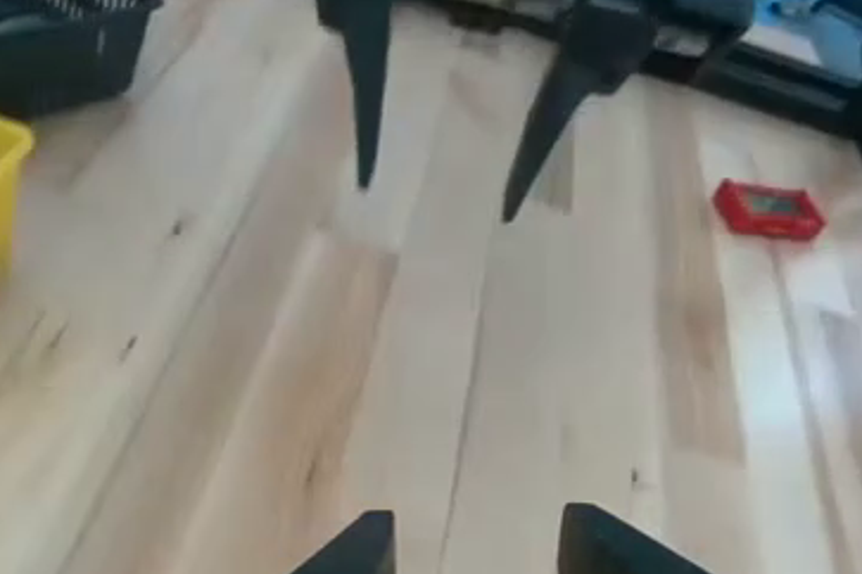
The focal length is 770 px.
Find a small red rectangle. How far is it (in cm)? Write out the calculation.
Location: (768, 207)
Edges: (714, 204), (824, 219)
Apparent size = sqrt((824 - 714)^2 + (219 - 204)^2) = 111 px
True size ≈ 7.0 cm
Depth = focal length * true size / apparent size = 770 * 7.0 / 111 = 48.6 cm
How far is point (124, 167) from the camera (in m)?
0.372
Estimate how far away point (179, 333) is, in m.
0.316
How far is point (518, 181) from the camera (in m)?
0.278
